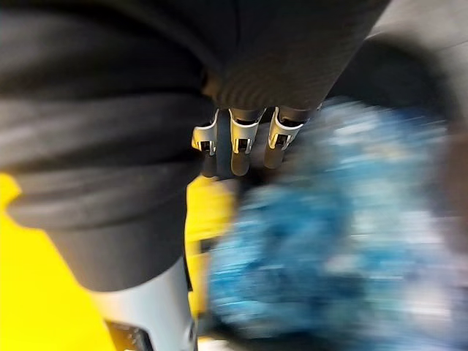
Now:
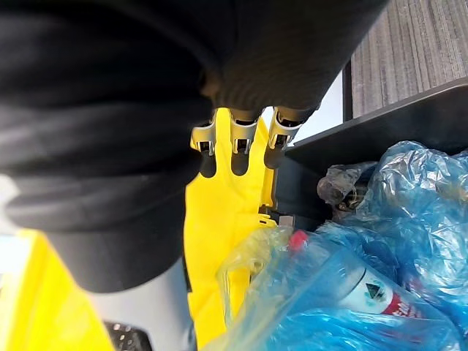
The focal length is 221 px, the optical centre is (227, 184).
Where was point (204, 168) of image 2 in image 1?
on the gripper
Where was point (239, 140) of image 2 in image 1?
on the gripper
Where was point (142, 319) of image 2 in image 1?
on the gripper
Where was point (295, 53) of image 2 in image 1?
on the gripper
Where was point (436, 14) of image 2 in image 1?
out of view
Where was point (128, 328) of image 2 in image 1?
on the gripper
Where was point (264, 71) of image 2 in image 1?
on the gripper
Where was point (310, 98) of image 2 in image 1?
on the gripper
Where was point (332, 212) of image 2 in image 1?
[273, 177]
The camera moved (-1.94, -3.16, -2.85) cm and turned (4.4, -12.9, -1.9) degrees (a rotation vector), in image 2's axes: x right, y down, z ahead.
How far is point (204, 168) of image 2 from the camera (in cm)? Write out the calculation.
Same point in image 1: it moves with the camera, so can't triangulate
Depth ≈ 16.8 cm
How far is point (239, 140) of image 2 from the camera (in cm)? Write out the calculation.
Same point in image 1: it moves with the camera, so can't triangulate
Depth ≈ 15.4 cm
